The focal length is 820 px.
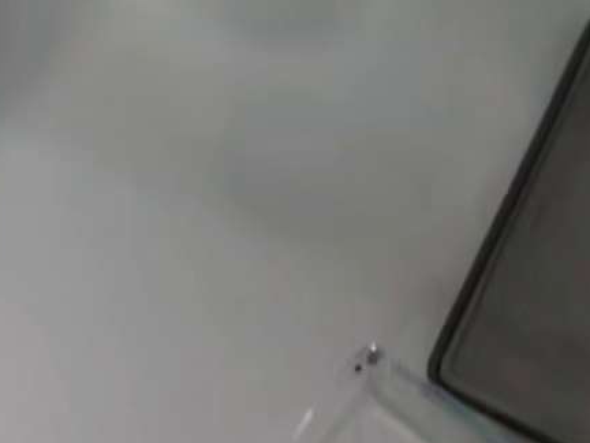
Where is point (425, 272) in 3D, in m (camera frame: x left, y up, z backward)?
(-0.049, -0.019, -0.305)

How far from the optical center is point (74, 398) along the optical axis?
277mm

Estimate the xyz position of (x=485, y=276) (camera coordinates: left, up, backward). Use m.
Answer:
(-0.070, -0.020, -0.300)

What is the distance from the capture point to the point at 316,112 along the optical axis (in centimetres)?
31.4

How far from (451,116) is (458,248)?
5.2cm

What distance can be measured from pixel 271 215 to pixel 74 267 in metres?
0.070

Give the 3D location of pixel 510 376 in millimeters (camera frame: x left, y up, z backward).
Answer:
(-77, -56, -291)

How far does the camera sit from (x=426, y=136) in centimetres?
31.8

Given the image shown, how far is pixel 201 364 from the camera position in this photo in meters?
0.286

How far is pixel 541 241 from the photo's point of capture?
0.307 m

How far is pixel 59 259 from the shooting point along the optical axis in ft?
0.944

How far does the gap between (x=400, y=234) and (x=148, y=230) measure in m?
0.092

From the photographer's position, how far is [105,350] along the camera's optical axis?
282 mm

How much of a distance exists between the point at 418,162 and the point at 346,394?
92mm

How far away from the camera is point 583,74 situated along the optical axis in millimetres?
327

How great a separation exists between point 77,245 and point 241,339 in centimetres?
6.5

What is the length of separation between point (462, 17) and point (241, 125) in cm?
10.1

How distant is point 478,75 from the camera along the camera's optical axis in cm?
32.7
